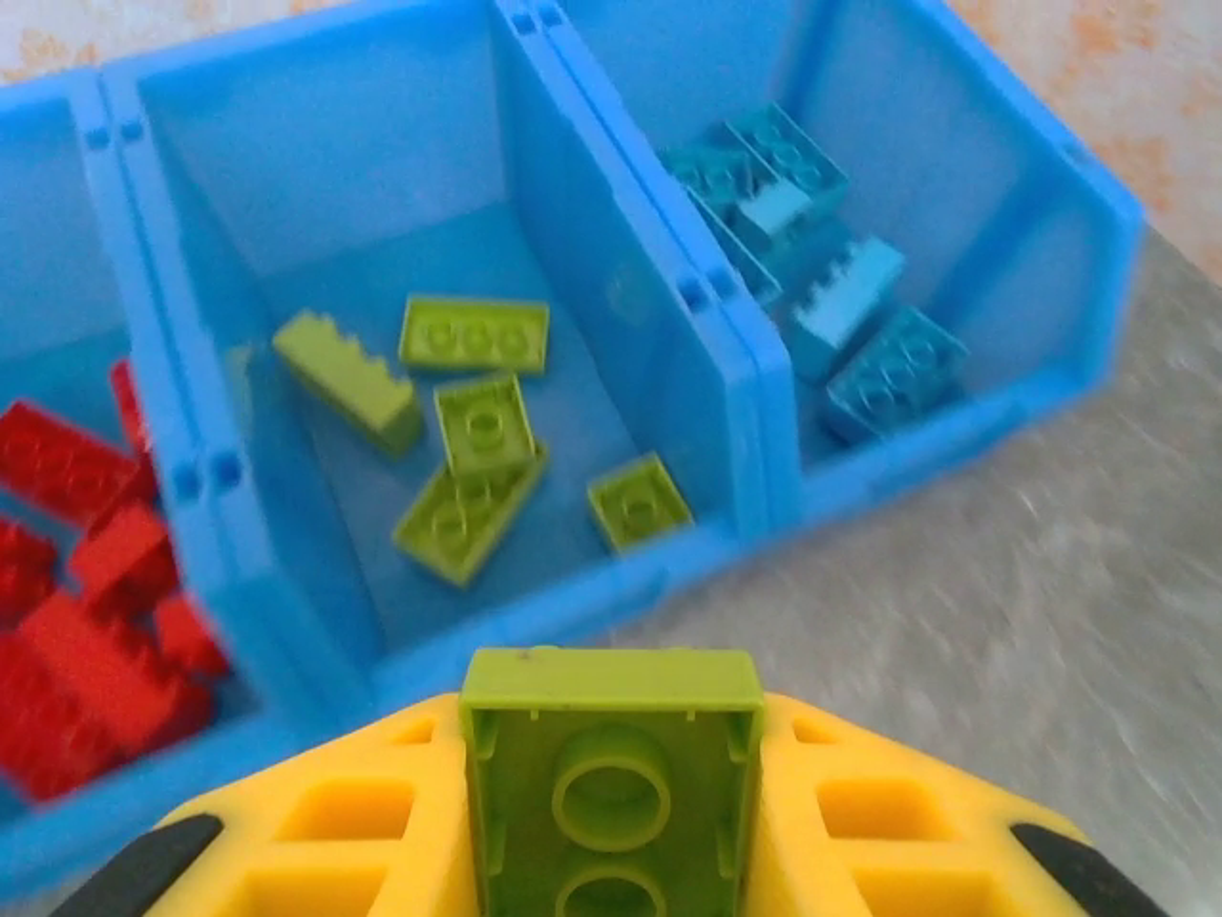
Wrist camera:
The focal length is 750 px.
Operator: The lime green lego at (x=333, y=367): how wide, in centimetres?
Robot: Approx. 2.6 centimetres
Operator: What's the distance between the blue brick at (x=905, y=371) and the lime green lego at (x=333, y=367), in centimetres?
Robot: Approx. 24.2 centimetres
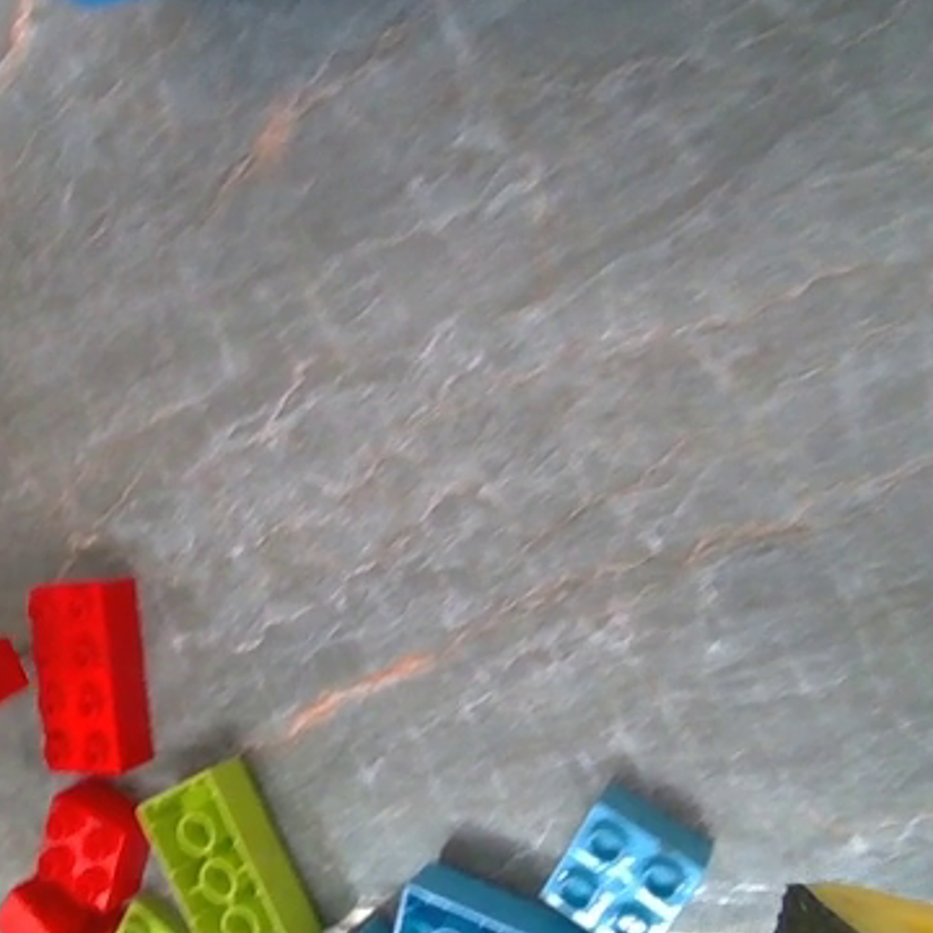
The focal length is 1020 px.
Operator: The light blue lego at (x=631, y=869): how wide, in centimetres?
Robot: Approx. 3.0 centimetres
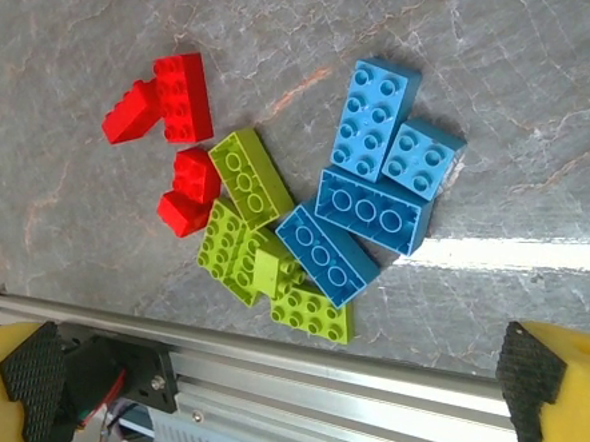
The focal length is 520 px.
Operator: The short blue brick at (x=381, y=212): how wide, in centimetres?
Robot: Approx. 3.6 centimetres
